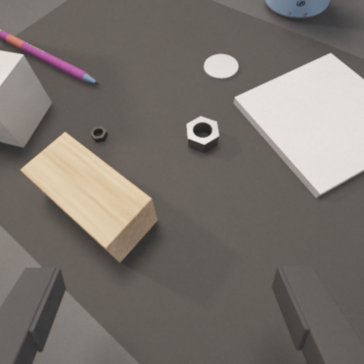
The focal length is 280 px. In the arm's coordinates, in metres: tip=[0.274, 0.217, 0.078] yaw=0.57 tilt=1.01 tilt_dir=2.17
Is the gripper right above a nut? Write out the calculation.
Nut: at (202, 127)
Where the gripper would land if lowered vertically: (175, 297)
Gap right in the picture ≈ 0.020 m
Gap up in the picture ≈ 0.104 m
Picture right, in the arm's axes = (cos(yaw), sin(yaw)) = (cos(0.57), sin(0.57)) = (0.842, 0.540)
Picture up, in the arm's axes = (-sin(yaw), cos(yaw)) = (-0.540, 0.842)
Move = gap right * picture right + gap up * picture up = 0.020 * (0.842, 0.540) + 0.104 * (-0.540, 0.842) = (-0.039, 0.098) m
Target = tip + move = (0.274, 0.217) + (-0.039, 0.098) = (0.235, 0.315) m
Length of the move = sqrt((-0.039)^2 + 0.098^2) = 0.105 m
Lined up (within 0.02 m)? 0.105 >= 0.02, so no
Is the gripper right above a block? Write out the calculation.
Block: at (92, 195)
Where the gripper would land if lowered vertically: (175, 297)
Gap right in the picture ≈ -0.039 m
Gap up in the picture ≈ 0.045 m
Picture right, in the arm's axes = (cos(yaw), sin(yaw)) = (cos(0.57), sin(0.57)) = (0.842, 0.540)
Picture up, in the arm's axes = (-sin(yaw), cos(yaw)) = (-0.540, 0.842)
Move = gap right * picture right + gap up * picture up = -0.039 * (0.842, 0.540) + 0.045 * (-0.540, 0.842) = (-0.057, 0.017) m
Target = tip + move = (0.274, 0.217) + (-0.057, 0.017) = (0.217, 0.234) m
Length of the move = sqrt((-0.057)^2 + 0.017^2) = 0.059 m
Lined up (within 0.02 m)? 0.059 >= 0.02, so no
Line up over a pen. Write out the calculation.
Pen: at (42, 55)
Where the gripper would land if lowered vertically: (175, 297)
Gap right in the picture ≈ -0.103 m
Gap up in the picture ≈ 0.181 m
Picture right, in the arm's axes = (cos(yaw), sin(yaw)) = (cos(0.57), sin(0.57)) = (0.842, 0.540)
Picture up, in the arm's axes = (-sin(yaw), cos(yaw)) = (-0.540, 0.842)
Move = gap right * picture right + gap up * picture up = -0.103 * (0.842, 0.540) + 0.181 * (-0.540, 0.842) = (-0.184, 0.097) m
Target = tip + move = (0.274, 0.217) + (-0.184, 0.097) = (0.090, 0.314) m
Length of the move = sqrt((-0.184)^2 + 0.097^2) = 0.208 m
Lined up to begin with (within 0.02 m)? 0.208 >= 0.02, so no
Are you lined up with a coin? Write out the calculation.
Coin: at (220, 67)
Where the gripper would land if lowered vertically: (175, 297)
Gap right in the picture ≈ 0.038 m
Gap up in the picture ≈ 0.163 m
Picture right, in the arm's axes = (cos(yaw), sin(yaw)) = (cos(0.57), sin(0.57)) = (0.842, 0.540)
Picture up, in the arm's axes = (-sin(yaw), cos(yaw)) = (-0.540, 0.842)
Move = gap right * picture right + gap up * picture up = 0.038 * (0.842, 0.540) + 0.163 * (-0.540, 0.842) = (-0.056, 0.158) m
Target = tip + move = (0.274, 0.217) + (-0.056, 0.158) = (0.218, 0.375) m
Length of the move = sqrt((-0.056)^2 + 0.158^2) = 0.168 m
Lined up (within 0.02 m)? 0.168 >= 0.02, so no
